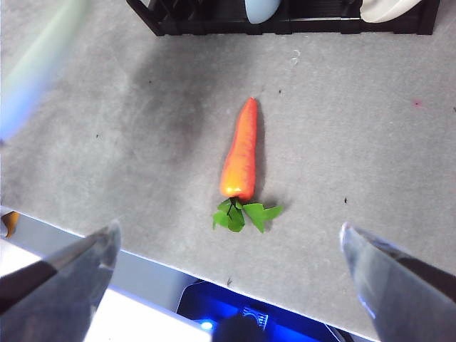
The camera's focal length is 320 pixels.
Left or right of the claw is the carrot at (241,152)?
Right.

Project the fingertip-to-carrot at (241,152) vector onto the approach axis: how long is it, in mm?
251 millimetres.

